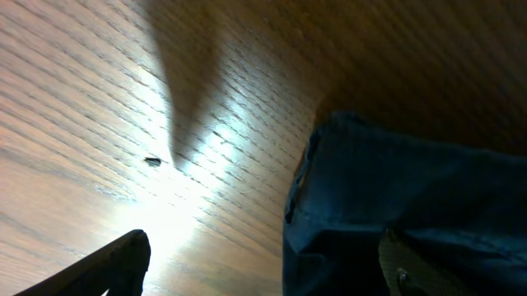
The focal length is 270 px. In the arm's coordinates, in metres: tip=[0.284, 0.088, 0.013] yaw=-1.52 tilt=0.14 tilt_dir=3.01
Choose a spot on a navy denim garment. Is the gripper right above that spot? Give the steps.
Navy denim garment: at (381, 180)
Where the gripper would land: (264, 192)
Offset right in the image ≈ 0.041 m
Offset up in the image ≈ 0.020 m
Image right, in the arm's axes = (cos(yaw), sin(yaw)) = (cos(-1.52), sin(-1.52)) = (0.051, -0.999)
Image up, in the arm's axes = (-sin(yaw), cos(yaw)) = (0.999, 0.051)
Move = offset right × image right + offset up × image up = 0.041 × (0.051, -0.999) + 0.020 × (0.999, 0.051) = (0.022, -0.040) m
New position = tip + move = (0.284, 0.088) + (0.022, -0.040) = (0.306, 0.048) m
Length of the move = √(0.022² + (-0.040)²) = 0.046 m
Lined up (within 0.02 m)? 0.046 ≥ 0.02, so no
